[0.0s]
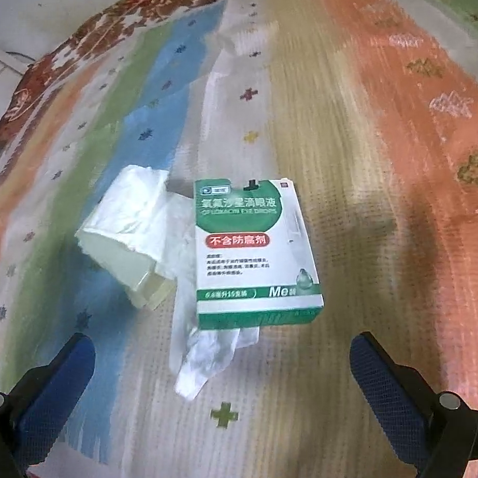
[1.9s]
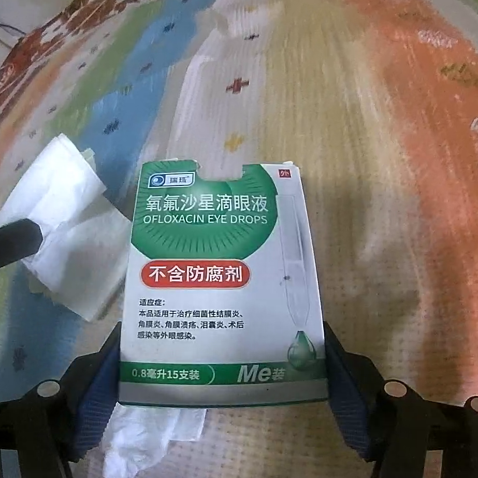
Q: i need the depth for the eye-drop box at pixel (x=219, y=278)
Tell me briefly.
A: That's 0.109 meters.
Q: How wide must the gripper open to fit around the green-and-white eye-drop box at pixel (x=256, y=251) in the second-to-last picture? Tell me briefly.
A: Roughly 0.070 meters.
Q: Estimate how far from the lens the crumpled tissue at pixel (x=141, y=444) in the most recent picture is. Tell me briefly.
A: Approximately 0.136 meters.
